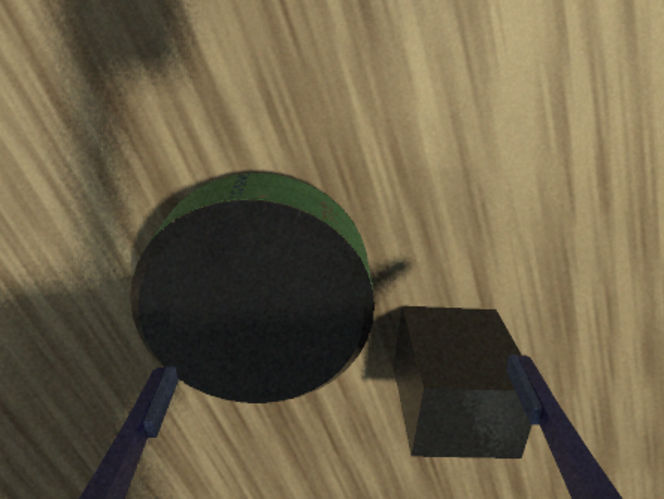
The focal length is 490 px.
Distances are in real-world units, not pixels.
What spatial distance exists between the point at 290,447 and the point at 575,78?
0.684ft

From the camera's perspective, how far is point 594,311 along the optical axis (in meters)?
0.216

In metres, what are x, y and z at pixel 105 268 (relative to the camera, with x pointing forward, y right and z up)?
(0.200, -0.092, -0.007)

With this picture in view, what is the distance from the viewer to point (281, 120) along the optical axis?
0.567 feet

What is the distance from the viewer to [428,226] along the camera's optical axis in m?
0.194

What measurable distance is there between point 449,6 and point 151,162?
0.391 feet

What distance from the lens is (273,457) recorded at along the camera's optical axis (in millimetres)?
253

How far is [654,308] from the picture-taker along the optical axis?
216 mm

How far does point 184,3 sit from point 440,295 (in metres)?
0.148

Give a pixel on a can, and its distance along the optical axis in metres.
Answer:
(254, 290), 0.165 metres

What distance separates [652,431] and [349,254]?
20.2 cm

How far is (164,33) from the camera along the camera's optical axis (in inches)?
6.23

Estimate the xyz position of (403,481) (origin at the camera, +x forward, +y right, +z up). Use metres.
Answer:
(0.264, 0.038, -0.121)

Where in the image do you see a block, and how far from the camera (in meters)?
[458, 384], 0.172 meters

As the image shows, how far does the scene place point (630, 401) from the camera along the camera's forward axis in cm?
24.1

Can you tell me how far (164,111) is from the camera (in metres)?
0.171
